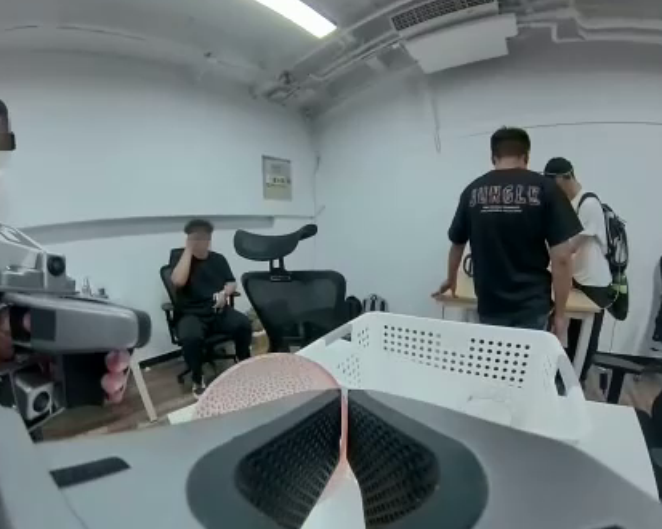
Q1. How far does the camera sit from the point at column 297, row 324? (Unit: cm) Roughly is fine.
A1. 120

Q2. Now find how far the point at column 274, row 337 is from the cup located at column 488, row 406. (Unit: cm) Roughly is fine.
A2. 107

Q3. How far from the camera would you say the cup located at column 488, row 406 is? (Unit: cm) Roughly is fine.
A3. 35

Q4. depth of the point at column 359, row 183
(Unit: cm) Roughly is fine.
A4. 305

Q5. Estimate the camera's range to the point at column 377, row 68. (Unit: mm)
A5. 2407

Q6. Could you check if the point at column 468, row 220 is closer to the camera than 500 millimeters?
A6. No

